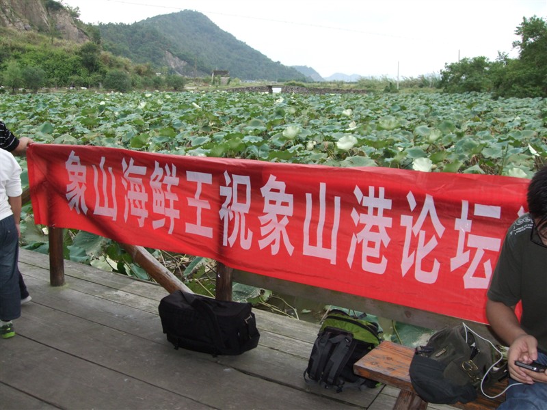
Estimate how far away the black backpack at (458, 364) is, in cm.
141.4
